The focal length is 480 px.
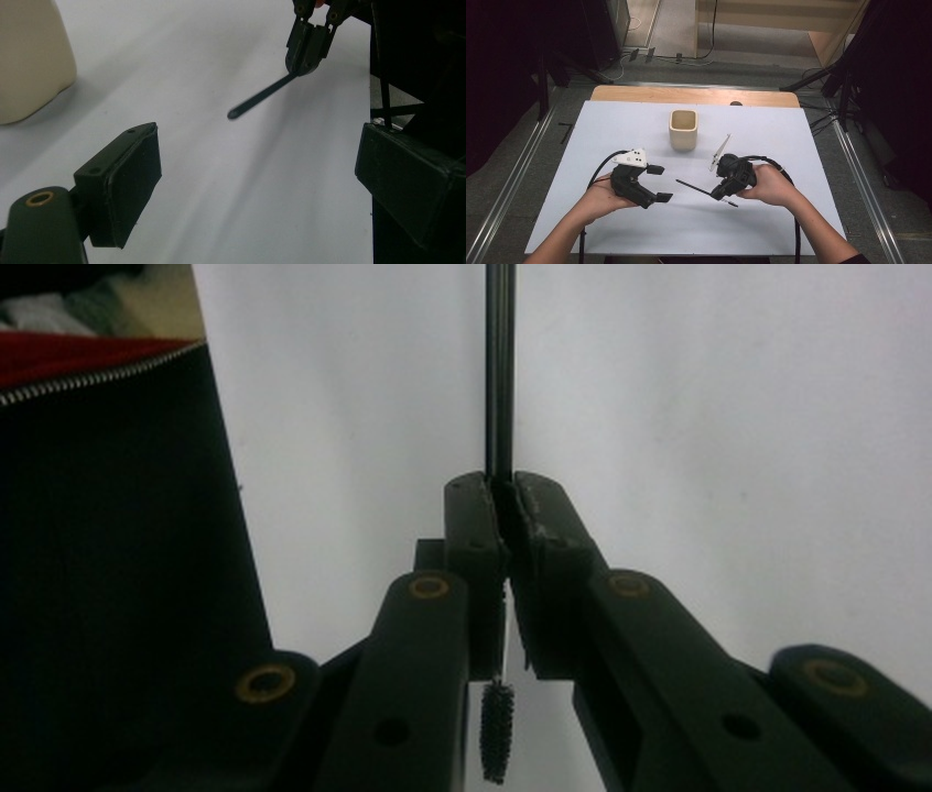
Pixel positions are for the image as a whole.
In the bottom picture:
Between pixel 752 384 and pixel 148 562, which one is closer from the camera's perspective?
pixel 752 384

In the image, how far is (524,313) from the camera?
0.173 meters

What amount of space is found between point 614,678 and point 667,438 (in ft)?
0.383

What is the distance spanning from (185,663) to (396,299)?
0.580 feet

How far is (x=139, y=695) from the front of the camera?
20.4cm

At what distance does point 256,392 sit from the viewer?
205 mm

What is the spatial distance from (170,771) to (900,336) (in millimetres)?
203

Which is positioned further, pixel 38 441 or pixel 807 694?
pixel 38 441

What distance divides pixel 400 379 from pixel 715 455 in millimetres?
116

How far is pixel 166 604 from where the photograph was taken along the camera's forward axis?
0.682 feet

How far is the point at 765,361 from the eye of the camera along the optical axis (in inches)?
5.98

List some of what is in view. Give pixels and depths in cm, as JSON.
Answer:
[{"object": "rod", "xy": [500, 372], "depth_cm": 8.5}]

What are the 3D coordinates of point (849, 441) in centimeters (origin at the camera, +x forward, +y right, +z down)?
(14.6, 11.9, -2.7)

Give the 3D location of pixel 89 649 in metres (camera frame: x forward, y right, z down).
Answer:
(0.201, -0.159, 0.052)

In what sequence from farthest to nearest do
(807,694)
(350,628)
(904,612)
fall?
(350,628) > (904,612) > (807,694)

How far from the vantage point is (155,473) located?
215 mm

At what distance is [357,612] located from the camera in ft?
0.631

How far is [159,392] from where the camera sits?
0.723 ft
